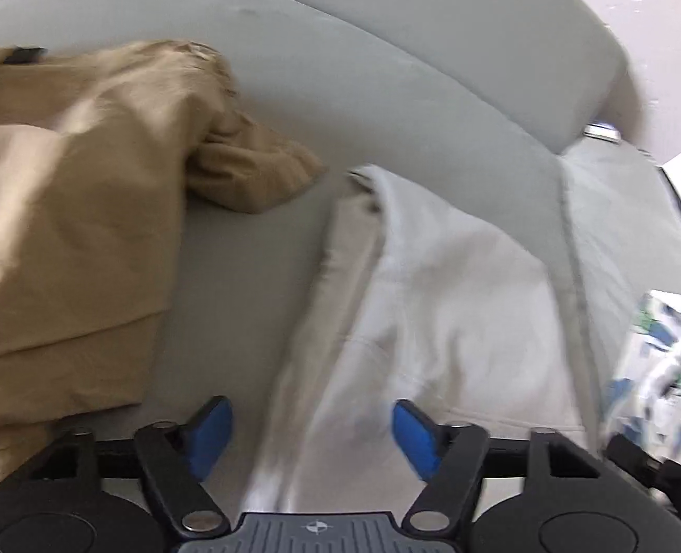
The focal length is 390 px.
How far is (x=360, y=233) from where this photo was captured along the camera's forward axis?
0.225 m

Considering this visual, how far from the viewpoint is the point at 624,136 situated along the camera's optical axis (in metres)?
0.664

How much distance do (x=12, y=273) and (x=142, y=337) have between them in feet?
0.217

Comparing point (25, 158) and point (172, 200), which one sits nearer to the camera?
point (25, 158)

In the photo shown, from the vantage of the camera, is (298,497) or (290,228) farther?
(290,228)

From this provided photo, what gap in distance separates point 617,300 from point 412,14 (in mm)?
450

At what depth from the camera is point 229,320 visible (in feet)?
0.571

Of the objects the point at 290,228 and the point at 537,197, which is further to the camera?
the point at 537,197

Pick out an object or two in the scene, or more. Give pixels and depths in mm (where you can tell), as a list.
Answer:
- crumpled tan garment (32, 219): 86 mm
- folded white garment (439, 303)
- backrest (418, 15): 443 mm
- grey sofa seat (344, 93): 325 mm

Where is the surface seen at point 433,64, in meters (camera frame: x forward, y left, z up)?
(0.485, -0.134, 0.303)

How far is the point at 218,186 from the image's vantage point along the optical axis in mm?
194

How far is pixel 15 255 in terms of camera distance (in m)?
0.080

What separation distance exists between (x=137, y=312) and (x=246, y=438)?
6.9 cm

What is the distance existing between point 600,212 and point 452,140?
0.883ft

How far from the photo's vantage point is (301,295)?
0.201 metres

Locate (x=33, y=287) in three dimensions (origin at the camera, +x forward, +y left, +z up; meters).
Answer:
(0.085, 0.086, -0.001)

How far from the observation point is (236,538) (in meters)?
0.050

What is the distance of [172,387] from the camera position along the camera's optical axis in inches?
5.71
